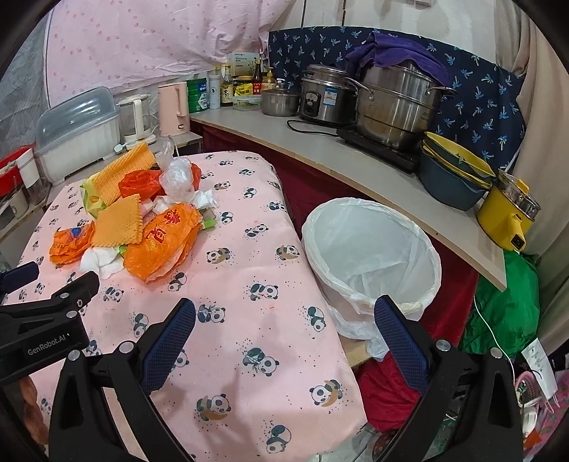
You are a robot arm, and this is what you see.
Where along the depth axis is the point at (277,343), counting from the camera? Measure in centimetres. About 22.4 centimetres from the camera.
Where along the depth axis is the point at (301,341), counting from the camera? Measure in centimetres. I'd say 22.8 centimetres.
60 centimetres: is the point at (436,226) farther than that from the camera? no
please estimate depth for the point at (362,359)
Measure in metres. 0.438 metres from the camera.
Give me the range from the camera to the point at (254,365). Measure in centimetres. Somewhere near 20.3 centimetres.
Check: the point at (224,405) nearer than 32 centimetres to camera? yes
